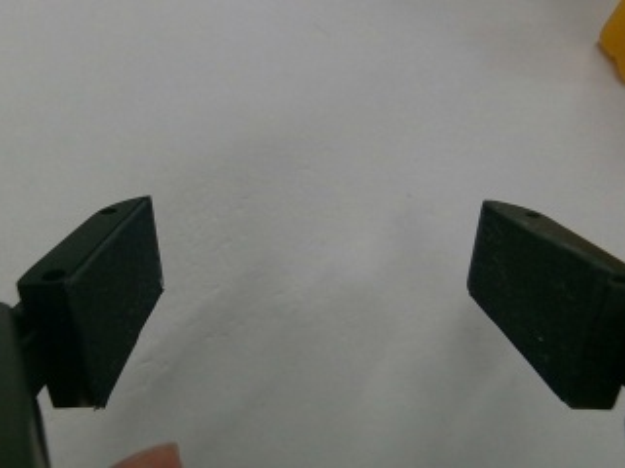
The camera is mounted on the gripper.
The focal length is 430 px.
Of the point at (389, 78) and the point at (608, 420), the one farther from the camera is the point at (389, 78).
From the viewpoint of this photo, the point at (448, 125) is 0.160 meters away.
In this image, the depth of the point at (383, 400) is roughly 0.114 meters.
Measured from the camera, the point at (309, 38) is 0.181 meters away.
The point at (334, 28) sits 0.184 meters from the camera.
